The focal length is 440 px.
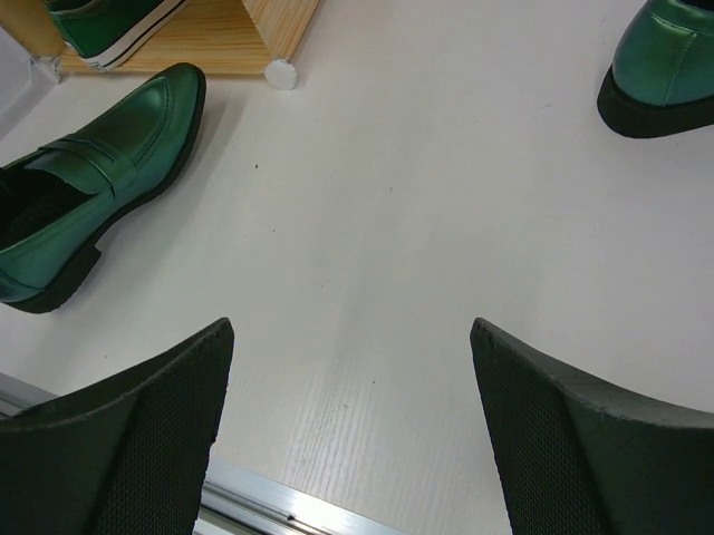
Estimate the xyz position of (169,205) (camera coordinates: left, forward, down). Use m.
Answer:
(0.204, 0.476, -0.069)

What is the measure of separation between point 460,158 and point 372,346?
19.0 centimetres

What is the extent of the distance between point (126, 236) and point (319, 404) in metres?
0.294

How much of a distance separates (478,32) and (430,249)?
0.261m

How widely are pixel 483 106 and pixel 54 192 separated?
16.19 inches

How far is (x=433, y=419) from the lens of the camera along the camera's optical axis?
1.028 feet

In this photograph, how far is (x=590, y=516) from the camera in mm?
74

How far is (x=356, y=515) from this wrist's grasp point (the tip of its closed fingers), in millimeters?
213

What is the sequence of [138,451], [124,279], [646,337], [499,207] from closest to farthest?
[138,451], [646,337], [499,207], [124,279]

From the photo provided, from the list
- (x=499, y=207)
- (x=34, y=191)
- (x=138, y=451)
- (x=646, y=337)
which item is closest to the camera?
(x=138, y=451)

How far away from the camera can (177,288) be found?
42.5 cm

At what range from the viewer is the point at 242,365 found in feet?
1.218

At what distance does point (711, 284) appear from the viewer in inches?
11.87

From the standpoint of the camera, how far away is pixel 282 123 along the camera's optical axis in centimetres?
48.2

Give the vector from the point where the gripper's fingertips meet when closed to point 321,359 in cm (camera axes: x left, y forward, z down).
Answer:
(2.5, 20.6, 5.3)

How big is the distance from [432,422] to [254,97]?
0.410m

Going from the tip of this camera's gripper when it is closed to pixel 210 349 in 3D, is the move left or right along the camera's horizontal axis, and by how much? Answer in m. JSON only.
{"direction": "left", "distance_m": 0.040}

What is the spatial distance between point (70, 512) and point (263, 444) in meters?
0.290

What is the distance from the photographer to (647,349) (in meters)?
0.295

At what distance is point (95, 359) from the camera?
0.415m

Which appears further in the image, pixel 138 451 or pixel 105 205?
pixel 105 205

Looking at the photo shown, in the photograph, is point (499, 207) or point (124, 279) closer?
point (499, 207)

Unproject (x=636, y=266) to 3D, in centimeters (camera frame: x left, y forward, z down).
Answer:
(-20.8, 32.0, -0.1)

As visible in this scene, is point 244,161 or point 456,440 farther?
point 244,161

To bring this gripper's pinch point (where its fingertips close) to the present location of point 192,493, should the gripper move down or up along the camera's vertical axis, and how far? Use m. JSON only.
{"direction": "down", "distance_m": 0.038}

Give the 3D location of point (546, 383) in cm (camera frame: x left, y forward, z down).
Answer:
(-4.0, 9.0, 2.4)

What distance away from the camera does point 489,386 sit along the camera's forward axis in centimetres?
12.9
